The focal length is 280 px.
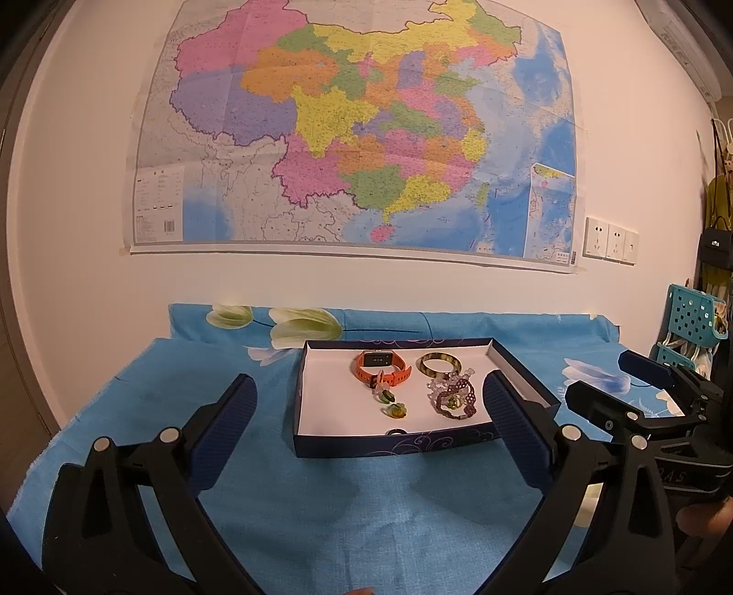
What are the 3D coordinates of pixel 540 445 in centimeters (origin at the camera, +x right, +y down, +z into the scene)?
(5.1, 4.4, 6.3)

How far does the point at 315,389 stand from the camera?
328 mm

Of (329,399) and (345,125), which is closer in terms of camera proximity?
(329,399)

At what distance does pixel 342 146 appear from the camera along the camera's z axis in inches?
15.83

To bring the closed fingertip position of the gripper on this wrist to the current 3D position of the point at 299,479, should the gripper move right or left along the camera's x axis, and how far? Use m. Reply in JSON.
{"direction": "left", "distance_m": 0.059}

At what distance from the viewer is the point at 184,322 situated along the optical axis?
436mm

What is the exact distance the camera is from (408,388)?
13.48 inches

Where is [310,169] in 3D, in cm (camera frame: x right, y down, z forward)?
(-9.3, -20.0, 41.2)

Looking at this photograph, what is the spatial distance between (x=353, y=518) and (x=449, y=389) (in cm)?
20.0

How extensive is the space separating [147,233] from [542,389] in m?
0.700

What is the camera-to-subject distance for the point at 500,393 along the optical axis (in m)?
0.095

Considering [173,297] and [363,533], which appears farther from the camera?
[173,297]

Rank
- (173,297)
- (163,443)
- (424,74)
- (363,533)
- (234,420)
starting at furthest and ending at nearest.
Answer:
(173,297), (424,74), (363,533), (234,420), (163,443)

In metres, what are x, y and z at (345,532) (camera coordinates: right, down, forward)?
(-0.018, 0.176, 0.153)

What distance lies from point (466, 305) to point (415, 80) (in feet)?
1.366

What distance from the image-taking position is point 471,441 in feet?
0.808

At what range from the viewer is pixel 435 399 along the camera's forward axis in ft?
1.042

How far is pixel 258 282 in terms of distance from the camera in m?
0.456

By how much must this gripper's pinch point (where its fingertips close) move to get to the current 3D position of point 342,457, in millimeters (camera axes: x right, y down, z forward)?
(-24, 115, 98)

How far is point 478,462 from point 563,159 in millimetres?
569

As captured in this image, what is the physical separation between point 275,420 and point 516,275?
47.6cm

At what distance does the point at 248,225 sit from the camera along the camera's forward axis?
42.8 centimetres

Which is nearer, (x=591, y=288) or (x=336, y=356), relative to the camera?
(x=336, y=356)

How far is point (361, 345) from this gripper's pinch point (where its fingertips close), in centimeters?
27.2

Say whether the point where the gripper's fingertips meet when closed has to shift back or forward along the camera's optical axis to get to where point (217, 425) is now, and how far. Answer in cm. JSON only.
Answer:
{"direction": "back", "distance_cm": 5.6}

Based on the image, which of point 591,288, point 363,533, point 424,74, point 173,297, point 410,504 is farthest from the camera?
point 591,288

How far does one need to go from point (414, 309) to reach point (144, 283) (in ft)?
1.770
